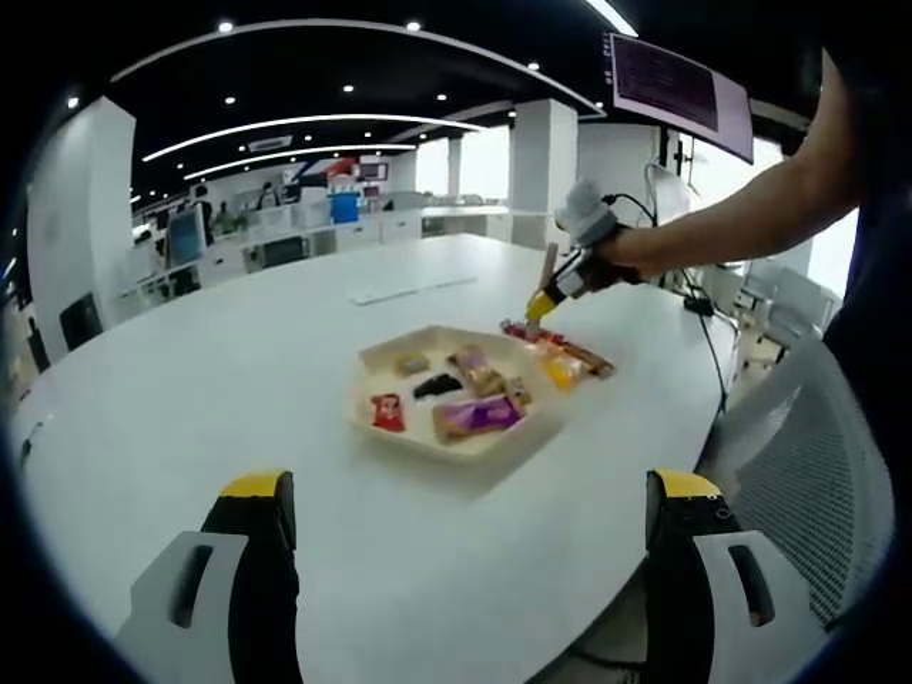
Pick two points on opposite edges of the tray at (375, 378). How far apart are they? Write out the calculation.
Actual span ≈ 22.0 cm
Edges: (355, 382), (559, 408)
Span in the image = √((559 − 355)² + (408 − 382)²) = 206 px
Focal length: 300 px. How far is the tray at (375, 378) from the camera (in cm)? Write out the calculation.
Depth = focal length × actual span ÷ span in the image = 300 × 22.0 ÷ 206 = 32.0 cm
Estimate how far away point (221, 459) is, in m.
0.209
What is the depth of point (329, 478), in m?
0.218
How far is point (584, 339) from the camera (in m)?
0.450
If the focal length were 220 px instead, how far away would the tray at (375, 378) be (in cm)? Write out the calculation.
Depth = focal length × actual span ÷ span in the image = 220 × 22.0 ÷ 206 = 23.5 cm
